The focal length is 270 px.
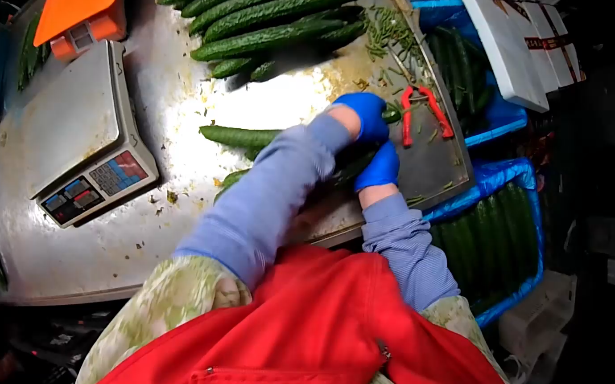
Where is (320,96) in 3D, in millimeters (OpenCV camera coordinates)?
(25, -176, 485)

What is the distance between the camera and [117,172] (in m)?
0.42

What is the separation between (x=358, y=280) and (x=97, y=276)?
0.61 meters

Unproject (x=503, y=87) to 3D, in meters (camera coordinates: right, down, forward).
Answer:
(0.504, -0.249, 0.527)

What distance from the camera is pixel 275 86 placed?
19.17 inches

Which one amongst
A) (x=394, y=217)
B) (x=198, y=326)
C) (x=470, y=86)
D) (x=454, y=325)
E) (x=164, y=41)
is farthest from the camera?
(x=470, y=86)

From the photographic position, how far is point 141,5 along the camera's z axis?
45.6 cm

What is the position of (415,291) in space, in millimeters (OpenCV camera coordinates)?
(139, 132, 320)

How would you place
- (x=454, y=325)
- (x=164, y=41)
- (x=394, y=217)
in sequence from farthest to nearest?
1. (x=164, y=41)
2. (x=394, y=217)
3. (x=454, y=325)

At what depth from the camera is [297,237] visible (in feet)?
1.64

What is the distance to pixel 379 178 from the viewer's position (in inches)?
14.98

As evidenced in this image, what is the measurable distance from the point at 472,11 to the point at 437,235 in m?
0.62

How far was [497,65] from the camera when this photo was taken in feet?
1.72

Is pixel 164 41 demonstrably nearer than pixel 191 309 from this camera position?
No

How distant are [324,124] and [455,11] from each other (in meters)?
0.73

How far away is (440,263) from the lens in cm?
33.4

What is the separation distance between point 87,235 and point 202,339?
1.844 feet

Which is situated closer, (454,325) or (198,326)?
(198,326)

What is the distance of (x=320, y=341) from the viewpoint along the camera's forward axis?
19.2 cm

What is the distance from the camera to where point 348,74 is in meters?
0.49

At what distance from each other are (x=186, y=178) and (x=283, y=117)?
0.22 meters

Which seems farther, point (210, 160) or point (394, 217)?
point (210, 160)

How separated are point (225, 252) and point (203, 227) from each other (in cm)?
4.4
